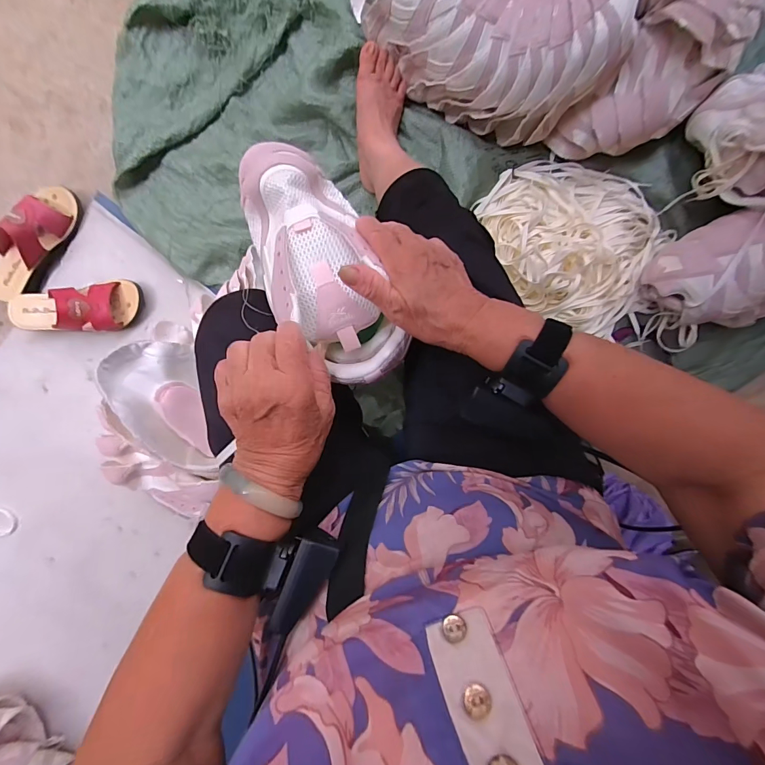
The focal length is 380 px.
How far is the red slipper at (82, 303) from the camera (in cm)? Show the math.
Edges: (9, 320), (143, 302)
Physical span across the line of sight ~ 23.8 cm
Span in the image = sqrt((143 - 9)**2 + (320 - 302)**2) = 135 px
Distance from the camera = focal length * physical span / span in the image = 380 * 23.8 / 135 = 67.0 cm
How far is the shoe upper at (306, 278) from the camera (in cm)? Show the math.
Edges: (272, 141), (361, 384)
Physical span across the line of sight ~ 23.0 cm
Span in the image = sqrt((361 - 272)**2 + (384 - 141)**2) = 259 px
Distance from the camera = focal length * physical span / span in the image = 380 * 23.0 / 259 = 33.7 cm
